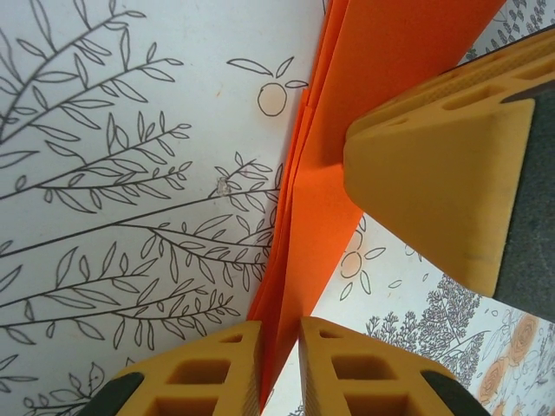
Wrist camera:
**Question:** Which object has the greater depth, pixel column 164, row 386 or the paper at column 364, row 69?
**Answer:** paper at column 364, row 69

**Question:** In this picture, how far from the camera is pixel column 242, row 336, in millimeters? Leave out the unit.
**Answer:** 80

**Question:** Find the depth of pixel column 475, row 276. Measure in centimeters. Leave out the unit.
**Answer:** 6.3

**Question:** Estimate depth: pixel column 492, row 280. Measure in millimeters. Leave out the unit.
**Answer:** 62

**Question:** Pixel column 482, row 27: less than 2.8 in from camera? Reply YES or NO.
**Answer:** NO

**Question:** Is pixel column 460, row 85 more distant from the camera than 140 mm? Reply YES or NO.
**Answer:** NO

